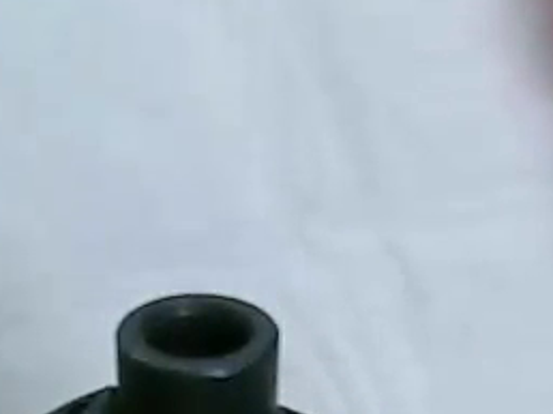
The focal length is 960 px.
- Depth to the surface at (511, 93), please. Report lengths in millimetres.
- Roughly 215 mm
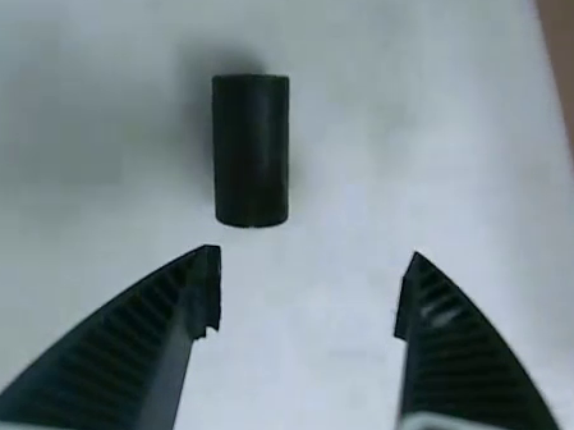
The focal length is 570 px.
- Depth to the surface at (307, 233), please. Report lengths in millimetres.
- Roughly 152 mm
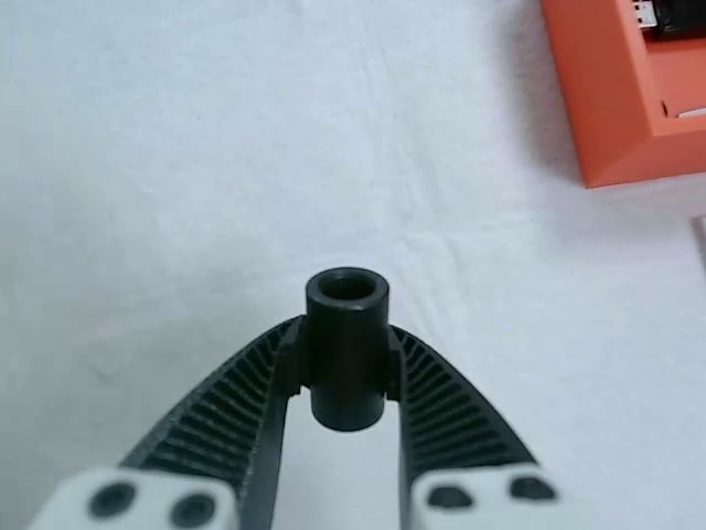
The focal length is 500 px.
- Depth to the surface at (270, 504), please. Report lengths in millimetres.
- Roughly 94 mm
